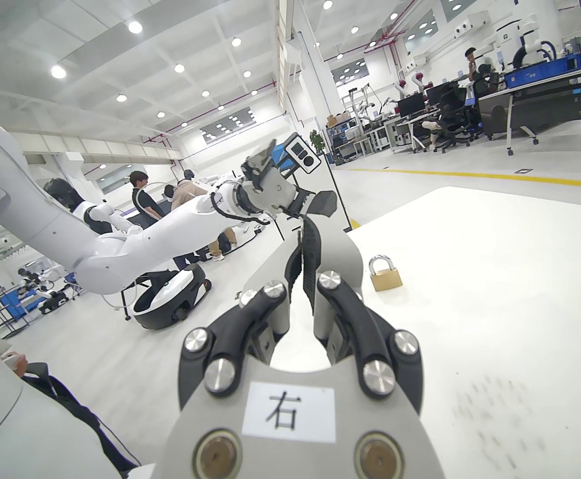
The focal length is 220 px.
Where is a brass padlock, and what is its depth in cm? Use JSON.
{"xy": [384, 280], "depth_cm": 35.3}
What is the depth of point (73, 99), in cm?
338.0
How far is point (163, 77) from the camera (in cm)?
398.7
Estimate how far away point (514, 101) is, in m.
2.314
